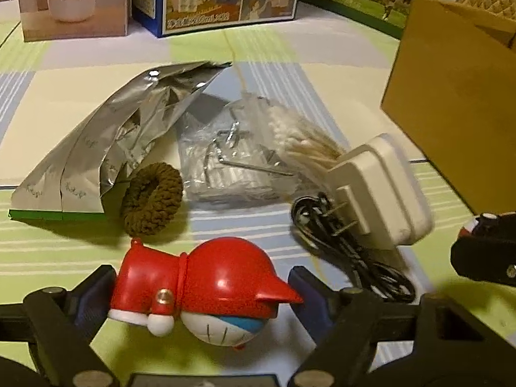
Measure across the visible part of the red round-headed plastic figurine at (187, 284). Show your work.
Real size ≈ 6.6 cm
Edge pixels: (118, 274), (299, 302)
Apparent size = √((299 - 118)² + (302 - 274)²) = 183 px
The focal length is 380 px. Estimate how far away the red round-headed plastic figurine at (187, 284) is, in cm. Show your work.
Distance from the camera = focal length · real size / apparent size = 380 · 6.6 / 183 = 13.7 cm
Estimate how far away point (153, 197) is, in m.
0.218
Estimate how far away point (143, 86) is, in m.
0.238
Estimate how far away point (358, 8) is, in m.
0.543
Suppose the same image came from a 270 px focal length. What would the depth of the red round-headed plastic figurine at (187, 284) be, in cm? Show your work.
Distance from the camera = focal length · real size / apparent size = 270 · 6.6 / 183 = 9.7 cm
